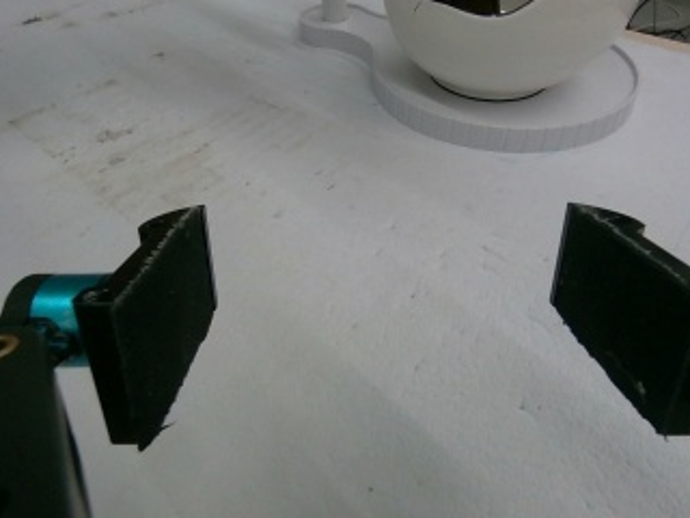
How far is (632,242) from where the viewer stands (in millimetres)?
85

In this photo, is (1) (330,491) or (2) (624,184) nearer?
(1) (330,491)

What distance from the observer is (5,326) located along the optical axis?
0.229ft

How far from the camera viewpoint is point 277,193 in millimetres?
242

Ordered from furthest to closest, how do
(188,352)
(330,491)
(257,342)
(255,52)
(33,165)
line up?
(255,52) > (33,165) > (257,342) > (330,491) > (188,352)

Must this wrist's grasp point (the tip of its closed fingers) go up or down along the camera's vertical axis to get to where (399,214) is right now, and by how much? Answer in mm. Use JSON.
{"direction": "up", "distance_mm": 28}

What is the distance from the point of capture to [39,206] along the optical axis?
24.2 centimetres

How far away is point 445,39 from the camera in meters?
0.24

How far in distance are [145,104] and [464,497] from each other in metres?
0.30

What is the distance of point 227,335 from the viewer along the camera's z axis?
0.18 meters

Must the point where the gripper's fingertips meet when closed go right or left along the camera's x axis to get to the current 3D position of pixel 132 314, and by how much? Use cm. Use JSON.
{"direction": "left", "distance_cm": 4.3}

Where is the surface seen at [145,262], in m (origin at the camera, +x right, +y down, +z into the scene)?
(-0.035, 0.001, 0.083)

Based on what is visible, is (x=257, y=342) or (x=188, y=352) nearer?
(x=188, y=352)

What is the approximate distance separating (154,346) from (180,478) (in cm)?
8.5

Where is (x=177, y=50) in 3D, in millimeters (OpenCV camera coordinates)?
(-134, -166, 373)

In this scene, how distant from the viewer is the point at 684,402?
0.08 m

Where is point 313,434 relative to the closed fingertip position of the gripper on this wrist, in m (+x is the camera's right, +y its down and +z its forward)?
(-0.019, 0.051, 0.042)

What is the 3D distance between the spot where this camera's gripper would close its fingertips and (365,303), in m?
0.08

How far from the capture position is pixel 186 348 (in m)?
0.10

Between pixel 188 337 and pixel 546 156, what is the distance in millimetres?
227

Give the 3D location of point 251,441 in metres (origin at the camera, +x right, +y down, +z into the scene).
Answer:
(-0.031, 0.060, 0.153)

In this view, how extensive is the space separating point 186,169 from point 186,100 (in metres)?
0.08

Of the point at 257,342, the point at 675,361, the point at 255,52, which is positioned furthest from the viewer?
the point at 255,52

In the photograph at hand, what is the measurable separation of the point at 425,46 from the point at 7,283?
0.766 ft

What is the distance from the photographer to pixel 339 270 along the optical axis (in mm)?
204

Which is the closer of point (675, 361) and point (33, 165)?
point (675, 361)

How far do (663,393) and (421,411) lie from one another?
0.294ft
